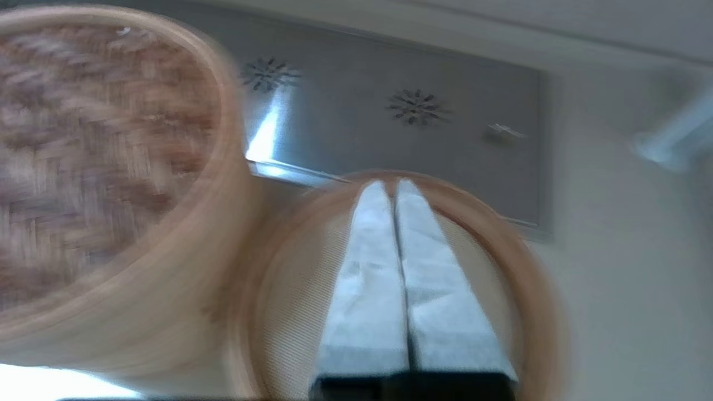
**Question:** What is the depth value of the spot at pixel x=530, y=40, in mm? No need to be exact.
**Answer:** 663 millimeters

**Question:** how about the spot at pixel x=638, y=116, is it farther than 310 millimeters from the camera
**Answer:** yes

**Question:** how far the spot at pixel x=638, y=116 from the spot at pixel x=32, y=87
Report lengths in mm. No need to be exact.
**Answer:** 773 millimeters

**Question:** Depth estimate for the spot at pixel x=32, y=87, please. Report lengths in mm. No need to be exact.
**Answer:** 266 millimeters

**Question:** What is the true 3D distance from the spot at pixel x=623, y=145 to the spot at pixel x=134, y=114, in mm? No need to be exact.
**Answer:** 650 millimeters

